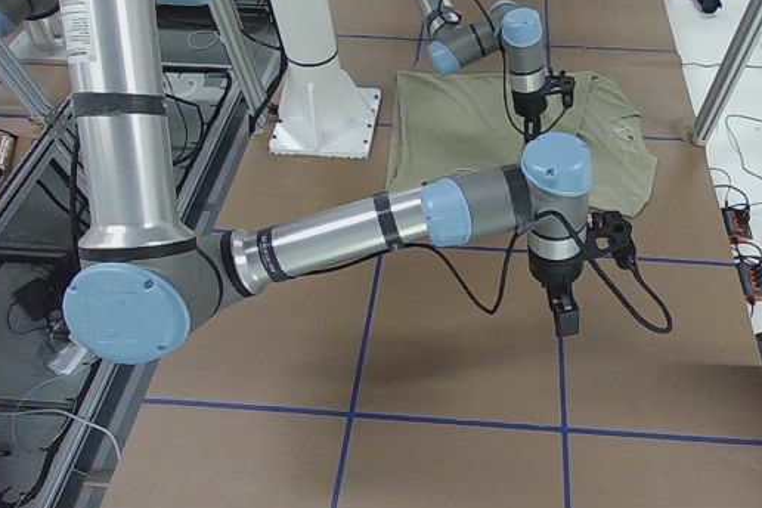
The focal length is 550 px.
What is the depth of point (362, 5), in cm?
183.9
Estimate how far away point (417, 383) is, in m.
1.06
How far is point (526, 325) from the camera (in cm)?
113.4
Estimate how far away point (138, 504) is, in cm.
93.5
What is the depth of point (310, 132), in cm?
143.8
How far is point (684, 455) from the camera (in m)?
0.98
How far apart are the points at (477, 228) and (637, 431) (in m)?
0.62
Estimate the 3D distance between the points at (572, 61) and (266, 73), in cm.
89.1
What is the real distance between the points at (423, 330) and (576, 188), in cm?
61.6
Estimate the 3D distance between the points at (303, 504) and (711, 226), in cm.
105.9
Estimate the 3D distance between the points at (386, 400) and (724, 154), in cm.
120.2
